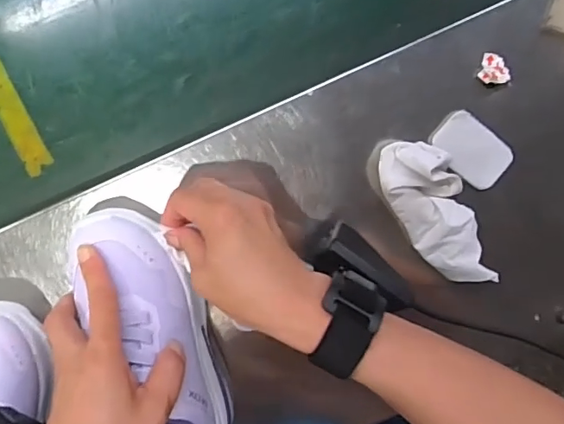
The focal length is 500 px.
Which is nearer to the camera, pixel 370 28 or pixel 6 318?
pixel 6 318

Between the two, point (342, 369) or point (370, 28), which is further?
point (370, 28)

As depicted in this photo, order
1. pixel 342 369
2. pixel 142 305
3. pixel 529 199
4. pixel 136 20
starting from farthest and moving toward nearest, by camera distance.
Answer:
1. pixel 529 199
2. pixel 136 20
3. pixel 142 305
4. pixel 342 369

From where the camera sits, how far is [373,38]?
39.1 cm

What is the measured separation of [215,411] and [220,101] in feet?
0.752

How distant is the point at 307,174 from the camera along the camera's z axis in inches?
14.86

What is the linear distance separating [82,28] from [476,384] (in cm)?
35.8

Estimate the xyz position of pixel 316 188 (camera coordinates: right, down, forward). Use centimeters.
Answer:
(2.6, -1.8, 38.1)

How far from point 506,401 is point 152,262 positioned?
227 millimetres

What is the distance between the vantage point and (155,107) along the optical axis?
0.386 meters

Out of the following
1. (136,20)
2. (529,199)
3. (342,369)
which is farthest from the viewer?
(529,199)

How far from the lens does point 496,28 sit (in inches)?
14.54

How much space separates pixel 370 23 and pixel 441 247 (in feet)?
0.600

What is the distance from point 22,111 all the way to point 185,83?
0.129 meters

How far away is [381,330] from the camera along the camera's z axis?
0.298m

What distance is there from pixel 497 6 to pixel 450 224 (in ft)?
0.541

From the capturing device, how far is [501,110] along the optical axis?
1.272 feet

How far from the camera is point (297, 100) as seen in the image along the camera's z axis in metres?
0.367

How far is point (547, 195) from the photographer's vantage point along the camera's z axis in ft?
1.359

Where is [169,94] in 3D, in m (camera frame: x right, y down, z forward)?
(-0.088, -0.092, 0.385)

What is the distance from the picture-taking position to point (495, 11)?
0.366m

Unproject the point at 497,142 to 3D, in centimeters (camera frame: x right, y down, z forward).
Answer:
(16.2, -5.3, 38.2)
